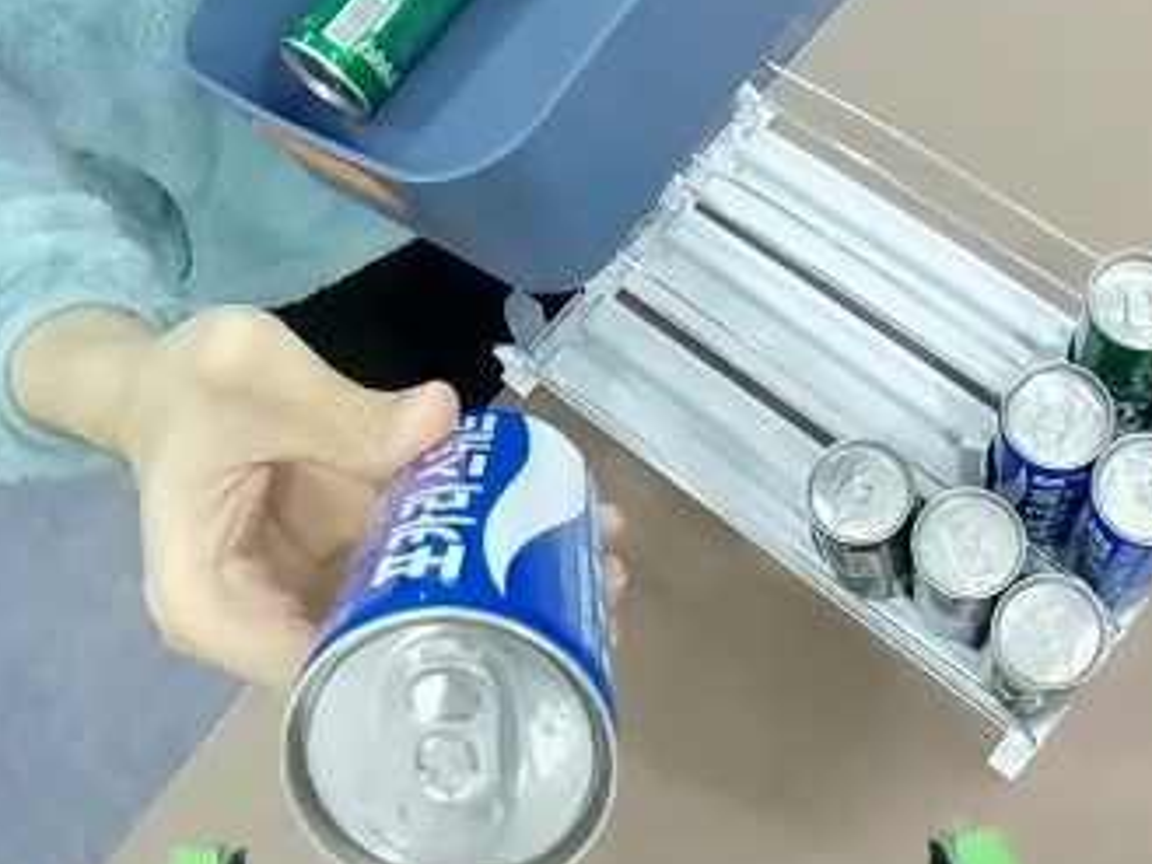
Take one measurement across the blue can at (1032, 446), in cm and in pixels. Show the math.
Physical span ≈ 4.4 cm
Edge pixels: (998, 433), (1090, 468)
Apparent span = √((1090 - 998)² + (468 - 433)²) = 98 px
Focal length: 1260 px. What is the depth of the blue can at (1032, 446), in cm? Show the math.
Distance from the camera = focal length × physical span / apparent span = 1260 × 4.4 / 98 = 56.6 cm
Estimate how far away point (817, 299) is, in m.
0.73
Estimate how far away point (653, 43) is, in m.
0.43
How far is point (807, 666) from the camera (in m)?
0.67
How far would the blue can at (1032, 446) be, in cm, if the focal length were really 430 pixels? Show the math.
Distance from the camera = focal length × physical span / apparent span = 430 × 4.4 / 98 = 19.3 cm
